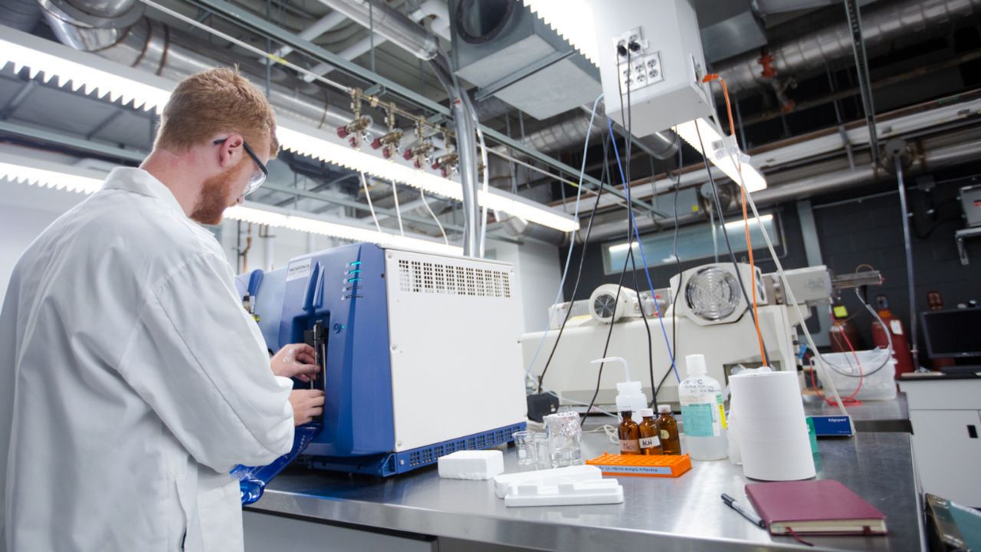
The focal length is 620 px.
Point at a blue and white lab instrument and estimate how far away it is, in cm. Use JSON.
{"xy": [399, 352], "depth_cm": 133.7}
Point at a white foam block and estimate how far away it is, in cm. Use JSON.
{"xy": [565, 494], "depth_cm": 104.2}
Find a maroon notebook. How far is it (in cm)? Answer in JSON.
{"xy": [815, 507], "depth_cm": 85.5}
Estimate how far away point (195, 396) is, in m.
0.966
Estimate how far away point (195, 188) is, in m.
1.226
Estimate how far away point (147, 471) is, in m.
0.952
